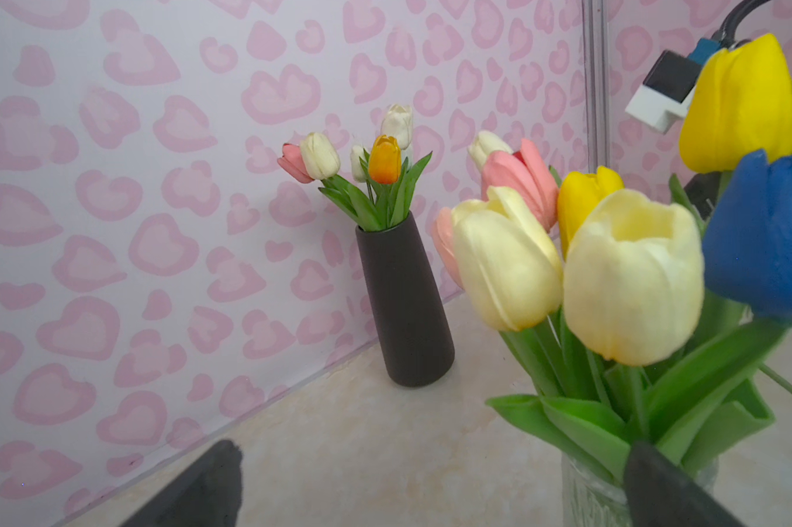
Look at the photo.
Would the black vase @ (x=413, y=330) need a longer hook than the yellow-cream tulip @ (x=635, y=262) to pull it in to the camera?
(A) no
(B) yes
B
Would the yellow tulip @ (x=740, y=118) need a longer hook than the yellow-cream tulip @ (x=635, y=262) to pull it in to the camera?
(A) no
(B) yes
B
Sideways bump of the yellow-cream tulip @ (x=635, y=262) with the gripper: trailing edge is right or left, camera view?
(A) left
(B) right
A
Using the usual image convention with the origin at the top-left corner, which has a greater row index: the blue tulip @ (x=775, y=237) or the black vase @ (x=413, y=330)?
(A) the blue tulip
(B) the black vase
B
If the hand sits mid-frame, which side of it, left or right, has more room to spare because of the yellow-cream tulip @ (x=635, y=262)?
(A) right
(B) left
B
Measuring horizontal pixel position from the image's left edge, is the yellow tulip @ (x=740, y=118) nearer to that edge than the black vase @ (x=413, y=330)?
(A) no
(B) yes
A
